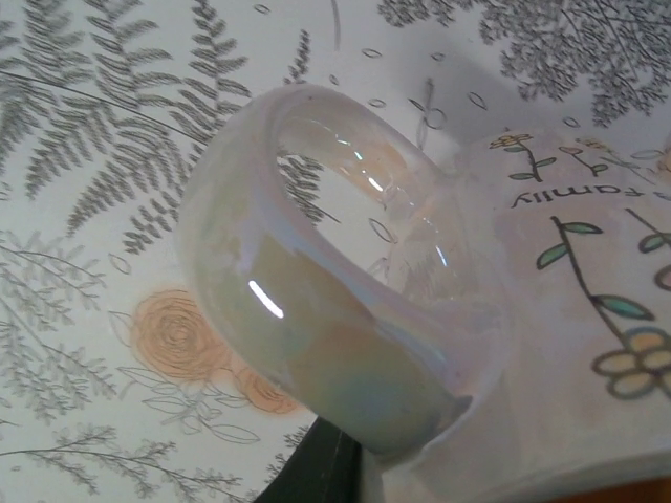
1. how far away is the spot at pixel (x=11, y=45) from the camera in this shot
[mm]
I'd estimate 157mm.
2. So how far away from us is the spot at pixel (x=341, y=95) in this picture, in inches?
Approximately 5.9in.
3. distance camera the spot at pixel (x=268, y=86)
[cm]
Around 15.2cm.
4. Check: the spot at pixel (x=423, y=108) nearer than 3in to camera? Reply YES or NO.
NO
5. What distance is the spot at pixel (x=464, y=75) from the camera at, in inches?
It's about 5.7in away.
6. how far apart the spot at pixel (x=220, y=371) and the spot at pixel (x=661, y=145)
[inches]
About 7.3in apart.
